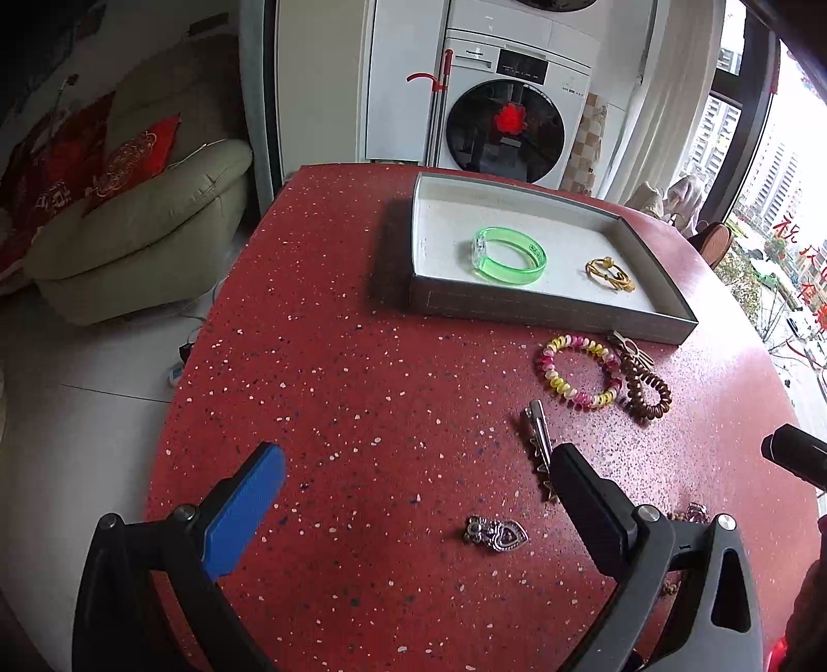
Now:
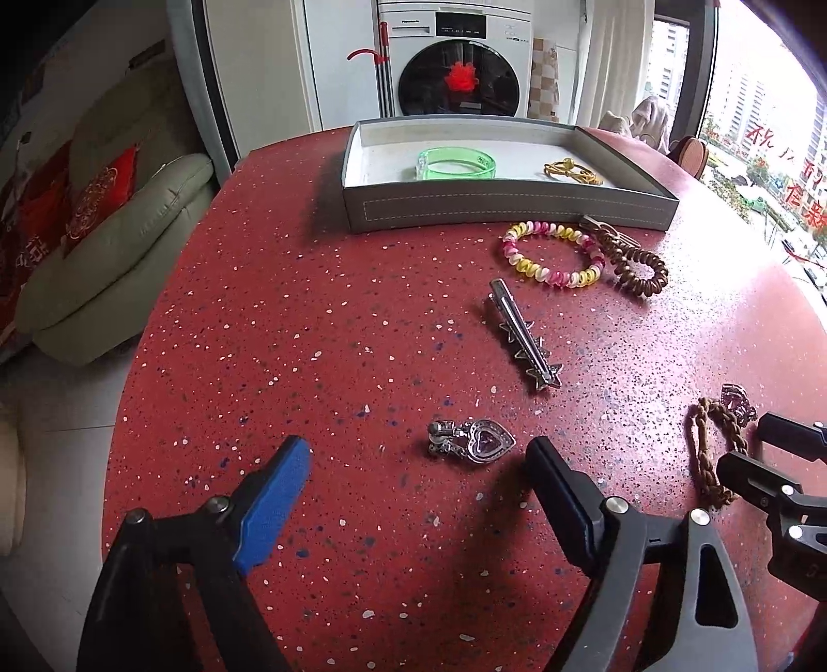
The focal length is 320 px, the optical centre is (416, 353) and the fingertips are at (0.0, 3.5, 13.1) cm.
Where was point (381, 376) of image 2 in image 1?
[432, 471]
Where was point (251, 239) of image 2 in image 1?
[306, 286]
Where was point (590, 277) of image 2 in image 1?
[607, 399]
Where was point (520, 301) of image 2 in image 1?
[548, 416]
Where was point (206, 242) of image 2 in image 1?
[255, 272]
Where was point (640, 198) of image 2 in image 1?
[663, 319]
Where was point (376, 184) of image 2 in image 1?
[443, 277]
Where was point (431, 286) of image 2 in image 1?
[479, 390]
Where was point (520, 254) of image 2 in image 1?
[555, 371]
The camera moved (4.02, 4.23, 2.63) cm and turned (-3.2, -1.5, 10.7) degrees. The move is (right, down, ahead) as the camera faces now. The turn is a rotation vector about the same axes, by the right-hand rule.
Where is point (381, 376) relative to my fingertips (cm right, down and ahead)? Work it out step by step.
Same point in image 1: (432, 471)
Lens distortion: small
Without the rotation = (432, 471) rotated by (3.2, 1.5, -10.7) degrees = (460, 446)
Disparity in x = 460 - 381 = 79 px
Pixels from centre = 460 - 416 = 44 px
Depth = (focal length * move right - pixels from centre * move ahead) / disparity = (320 * 4.02 - 44 * 2.63) / 79 = (1286.4 - 115.72) / 79 = 1170.68 / 79 = 14.8 cm
Right of the camera = (x - centre x) * depth / focal length = (381 - 416) * 14.8 / 320 = -1.6 cm
Down from the camera = (y - centre y) * depth / focal length = (376 - 353) * 14.8 / 320 = 1.1 cm
Offset = (right, down, depth) - fingertips = (-1.6, 1.1, 14.8) - (0.0, 3.5, 13.1) = (-1.6, -2.4, 1.7) cm
Between the fingers? no
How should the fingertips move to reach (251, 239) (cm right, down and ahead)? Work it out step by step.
Same point in image 1: (306, 286)
Lens distortion: too large to triangulate
Estimated depth ~ 22.6 cm
Right of the camera ~ -13.6 cm
Down from the camera ~ -9.4 cm
Offset = (right, down, depth) - fingertips = (-13.6, -9.4, 22.6) - (0.0, 3.5, 13.1) = (-13.6, -12.9, 9.5) cm
Between the fingers? no
